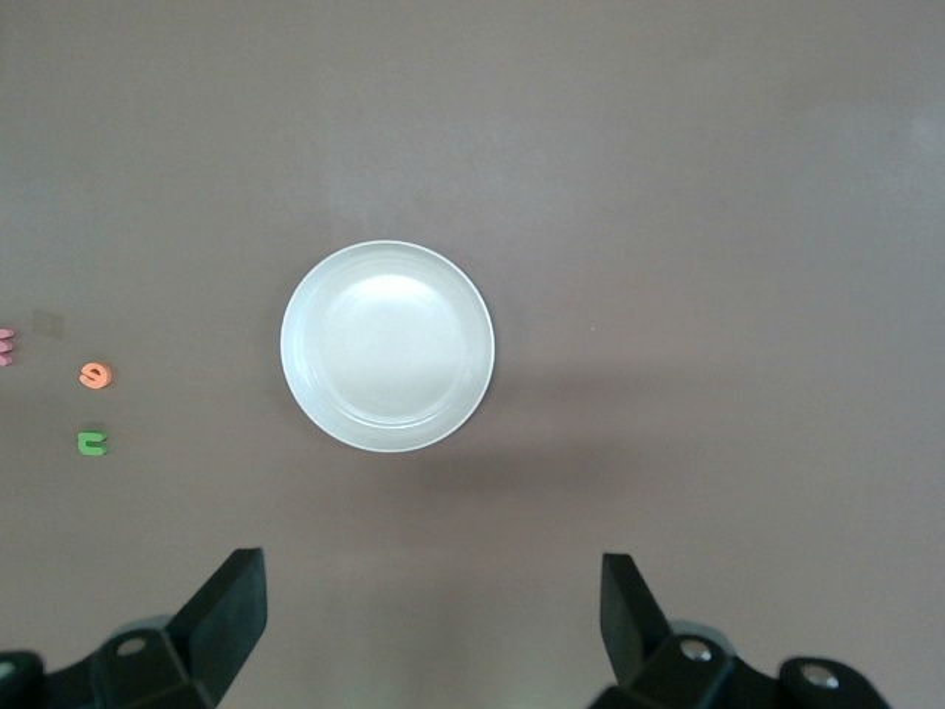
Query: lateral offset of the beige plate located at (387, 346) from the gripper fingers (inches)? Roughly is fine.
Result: Left by 3 inches
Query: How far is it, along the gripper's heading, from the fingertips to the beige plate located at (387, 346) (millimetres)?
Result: Around 392 millimetres
